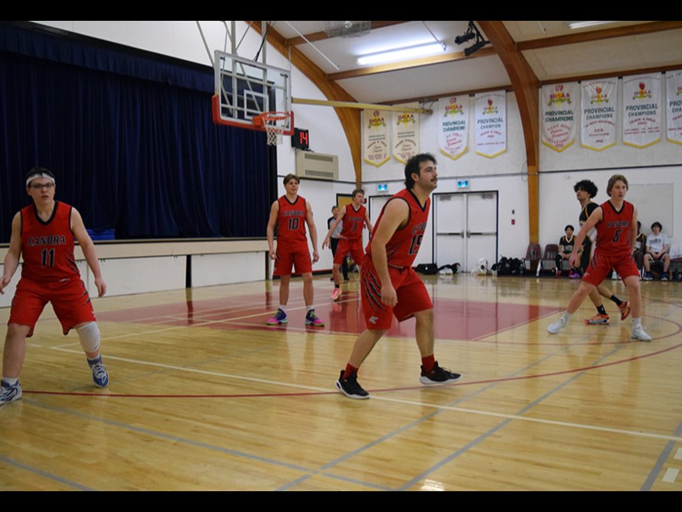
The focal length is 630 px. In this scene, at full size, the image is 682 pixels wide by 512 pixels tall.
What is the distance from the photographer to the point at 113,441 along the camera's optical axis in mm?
3797

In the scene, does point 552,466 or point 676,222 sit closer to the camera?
point 552,466

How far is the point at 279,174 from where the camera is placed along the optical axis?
1808cm

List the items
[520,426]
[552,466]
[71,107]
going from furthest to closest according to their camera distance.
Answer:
[71,107]
[520,426]
[552,466]

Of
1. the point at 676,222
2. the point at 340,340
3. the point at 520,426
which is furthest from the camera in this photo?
the point at 676,222

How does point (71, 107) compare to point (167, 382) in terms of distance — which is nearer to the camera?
point (167, 382)

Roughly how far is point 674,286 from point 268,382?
11.8 meters

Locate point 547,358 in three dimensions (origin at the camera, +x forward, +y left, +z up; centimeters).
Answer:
(612, -198, -98)

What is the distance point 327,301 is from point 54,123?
261 inches

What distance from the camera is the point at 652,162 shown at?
16.7 meters

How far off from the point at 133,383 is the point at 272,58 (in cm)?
1401

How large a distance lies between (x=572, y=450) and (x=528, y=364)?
234 centimetres

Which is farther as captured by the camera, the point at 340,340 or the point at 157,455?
the point at 340,340

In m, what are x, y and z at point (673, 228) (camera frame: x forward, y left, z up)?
(16.41, -8.53, 0.71)

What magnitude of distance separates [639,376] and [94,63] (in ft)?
39.0

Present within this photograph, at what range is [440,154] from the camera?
19994 millimetres

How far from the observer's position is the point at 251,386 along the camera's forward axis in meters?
5.15

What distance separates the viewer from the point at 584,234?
695cm

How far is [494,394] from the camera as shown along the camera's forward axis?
4.84 meters

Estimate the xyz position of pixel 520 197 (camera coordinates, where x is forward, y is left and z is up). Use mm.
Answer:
(18623, -5233, 1718)

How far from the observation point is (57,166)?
12.6 metres

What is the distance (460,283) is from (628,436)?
11.8 m

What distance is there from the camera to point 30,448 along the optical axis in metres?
3.66
